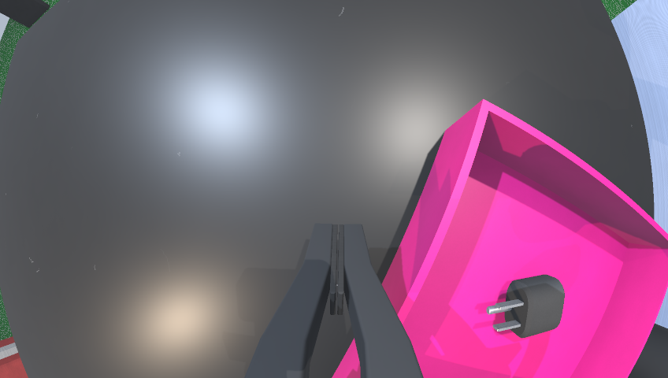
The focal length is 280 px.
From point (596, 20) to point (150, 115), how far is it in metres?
0.381

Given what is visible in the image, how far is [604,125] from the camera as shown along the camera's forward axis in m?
0.137

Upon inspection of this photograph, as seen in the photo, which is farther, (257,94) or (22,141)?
(22,141)

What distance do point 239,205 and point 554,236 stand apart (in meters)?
0.195

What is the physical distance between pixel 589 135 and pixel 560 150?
0.326 feet

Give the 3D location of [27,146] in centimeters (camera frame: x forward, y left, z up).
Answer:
(18.4, 36.0, 5.0)

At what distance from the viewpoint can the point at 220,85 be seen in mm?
160

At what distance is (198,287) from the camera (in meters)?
0.156

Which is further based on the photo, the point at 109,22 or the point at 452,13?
the point at 109,22

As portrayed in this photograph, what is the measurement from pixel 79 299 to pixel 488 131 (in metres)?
0.334

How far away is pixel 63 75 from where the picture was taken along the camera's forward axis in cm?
18.1

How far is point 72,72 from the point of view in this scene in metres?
0.179

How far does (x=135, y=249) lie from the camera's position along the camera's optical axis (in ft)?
0.530

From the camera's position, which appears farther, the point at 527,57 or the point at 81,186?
the point at 81,186

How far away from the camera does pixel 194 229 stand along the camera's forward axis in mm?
158

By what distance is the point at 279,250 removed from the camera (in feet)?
0.501

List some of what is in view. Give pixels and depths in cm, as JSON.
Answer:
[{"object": "bin", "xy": [518, 236], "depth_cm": 13.8}, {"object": "plug", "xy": [532, 306], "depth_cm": 10.8}]

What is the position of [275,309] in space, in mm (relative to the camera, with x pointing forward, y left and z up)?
(151, 34, -71)
